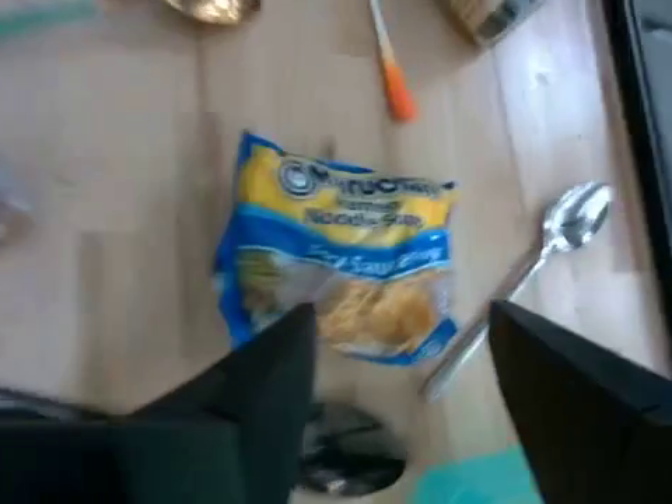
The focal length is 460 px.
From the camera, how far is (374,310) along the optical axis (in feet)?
0.71

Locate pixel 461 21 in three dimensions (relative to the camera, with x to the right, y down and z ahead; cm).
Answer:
(9.1, -16.6, 32.1)

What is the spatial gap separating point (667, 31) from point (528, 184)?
2.13m

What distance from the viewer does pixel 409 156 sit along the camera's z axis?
0.940 feet

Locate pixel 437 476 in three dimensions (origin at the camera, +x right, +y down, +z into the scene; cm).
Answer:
(5.8, 12.9, 25.7)

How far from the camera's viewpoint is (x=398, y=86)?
0.944ft

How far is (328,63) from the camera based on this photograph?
0.905 feet

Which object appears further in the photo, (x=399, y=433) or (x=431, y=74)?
(x=431, y=74)

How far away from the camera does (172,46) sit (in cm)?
24.4

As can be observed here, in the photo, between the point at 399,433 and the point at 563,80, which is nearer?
the point at 399,433

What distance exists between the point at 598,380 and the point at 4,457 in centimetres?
7.3

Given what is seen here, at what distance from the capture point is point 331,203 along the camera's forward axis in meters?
0.23

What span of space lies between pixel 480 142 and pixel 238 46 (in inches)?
6.61

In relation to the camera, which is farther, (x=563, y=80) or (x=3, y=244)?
(x=563, y=80)

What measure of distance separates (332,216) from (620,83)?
0.32 m

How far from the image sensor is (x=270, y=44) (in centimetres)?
26.4

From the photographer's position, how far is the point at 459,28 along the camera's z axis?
1.049 feet
